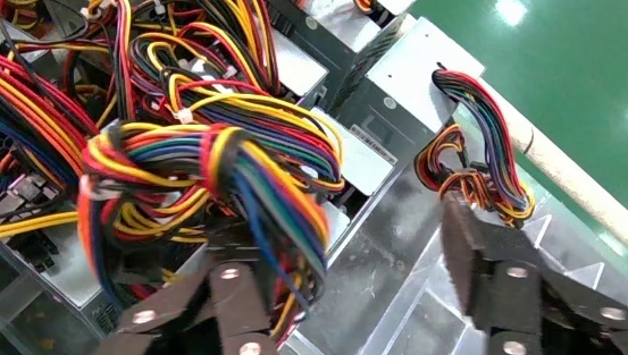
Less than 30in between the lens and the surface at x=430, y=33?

Yes.

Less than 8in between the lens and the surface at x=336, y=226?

No.

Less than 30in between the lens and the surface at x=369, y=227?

Yes.

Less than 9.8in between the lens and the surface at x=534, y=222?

No.

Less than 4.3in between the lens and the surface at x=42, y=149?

No.

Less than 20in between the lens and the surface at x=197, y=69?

Yes.

